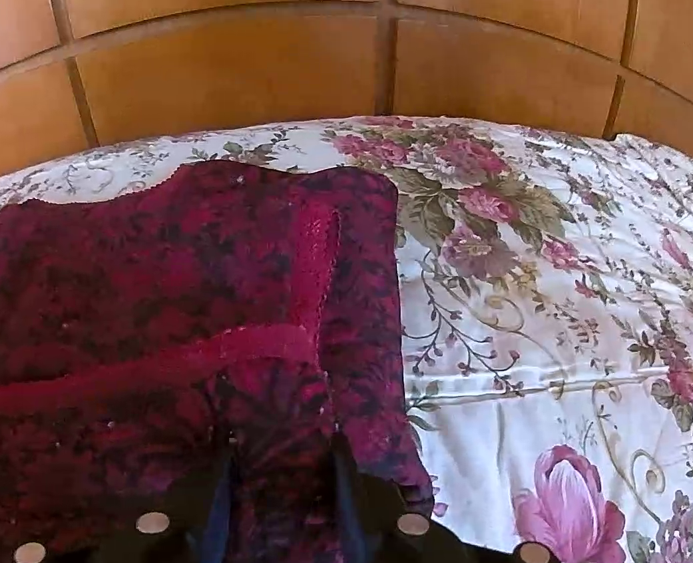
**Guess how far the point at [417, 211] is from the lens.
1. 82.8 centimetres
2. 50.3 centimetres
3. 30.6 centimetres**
3. 30.6 centimetres

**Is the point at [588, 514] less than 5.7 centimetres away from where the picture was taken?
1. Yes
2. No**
2. No

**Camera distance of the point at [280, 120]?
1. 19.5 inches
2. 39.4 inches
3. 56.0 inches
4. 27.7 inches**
1. 19.5 inches

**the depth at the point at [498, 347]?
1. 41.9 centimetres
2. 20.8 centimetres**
2. 20.8 centimetres

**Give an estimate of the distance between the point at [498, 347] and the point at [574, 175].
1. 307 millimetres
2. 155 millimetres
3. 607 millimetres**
1. 307 millimetres

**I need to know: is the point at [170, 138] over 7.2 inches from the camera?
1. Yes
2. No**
1. Yes

